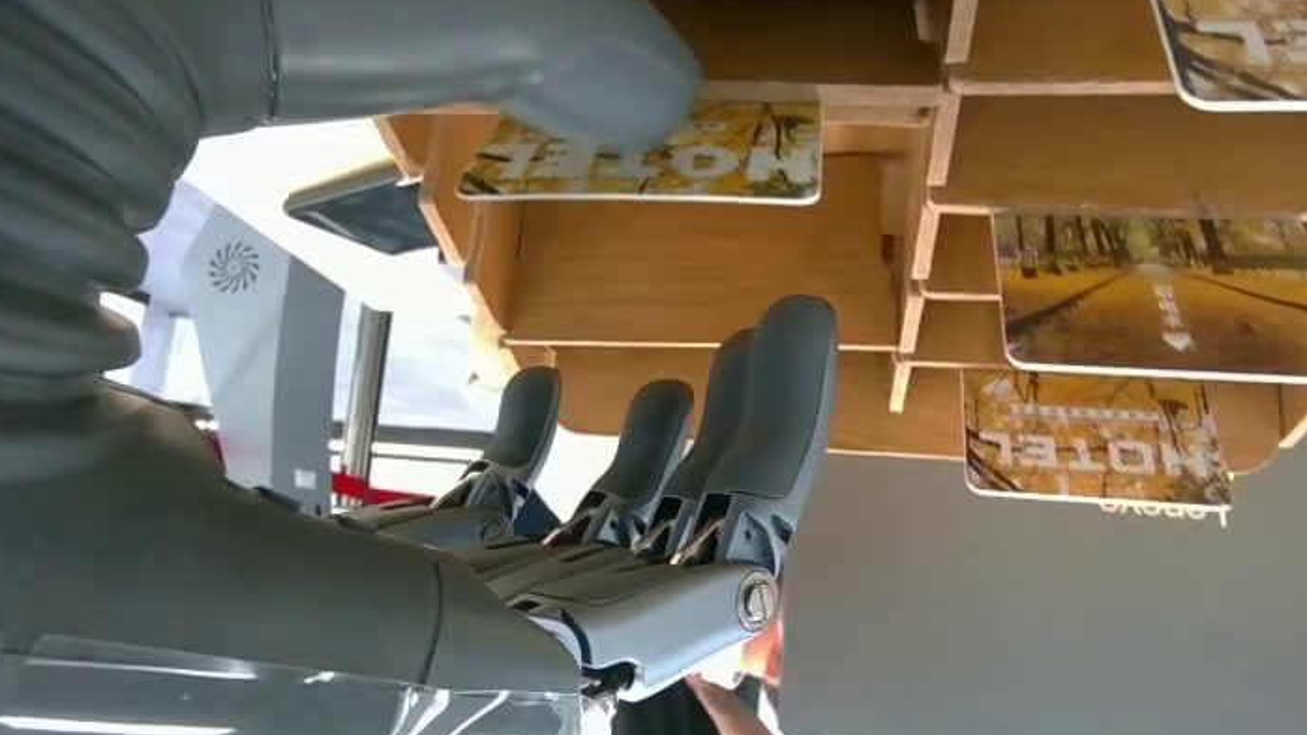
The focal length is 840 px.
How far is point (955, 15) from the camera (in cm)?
13.8
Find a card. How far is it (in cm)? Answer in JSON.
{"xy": [741, 158], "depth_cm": 13.6}
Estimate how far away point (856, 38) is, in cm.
16.3
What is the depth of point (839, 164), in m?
0.231
